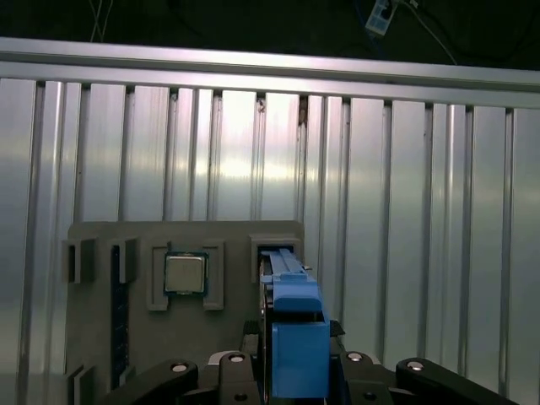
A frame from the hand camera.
Distance of the small square processor chip at pixel [186, 272] from the lens? Round it.
Answer:
28 cm.
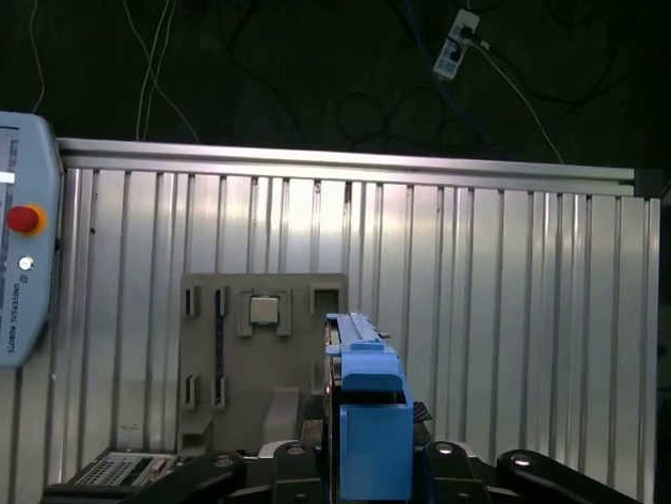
Distance of point [394, 50] from the lens? Round it.
Answer:
140 cm.
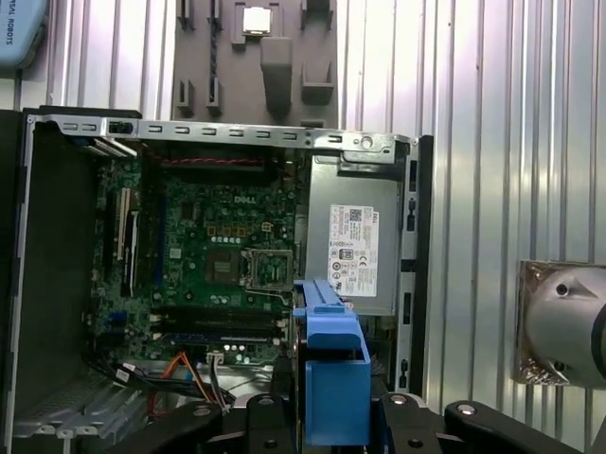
Distance of the case floor at pixel [219, 236] from the lens? Round it.
Answer:
45 cm.
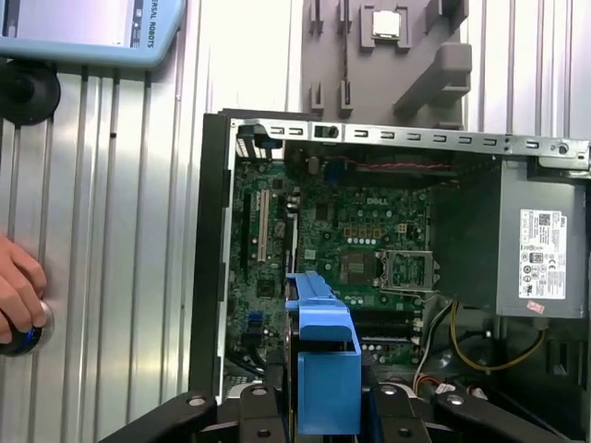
Distance of the blue bracket at pixel [323, 361] from the lens? Round it.
Answer:
12 cm.
